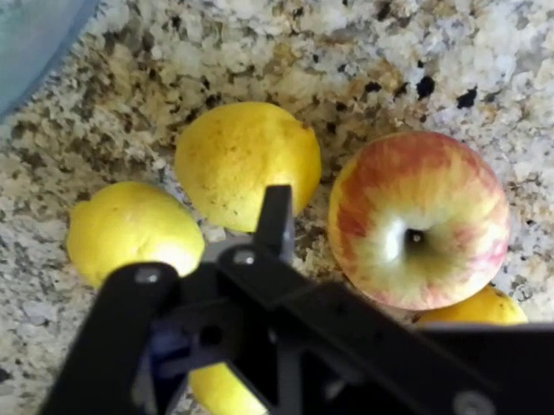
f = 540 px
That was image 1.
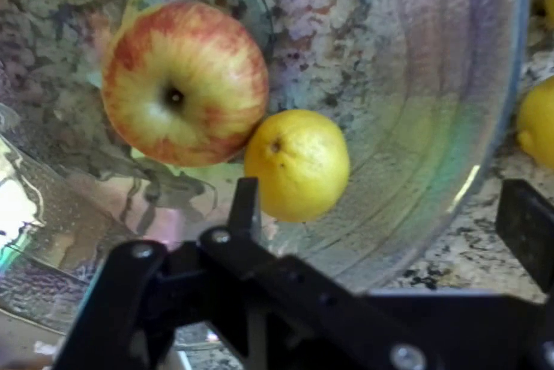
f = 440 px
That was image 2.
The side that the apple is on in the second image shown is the left.
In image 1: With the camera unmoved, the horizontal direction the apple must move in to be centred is left.
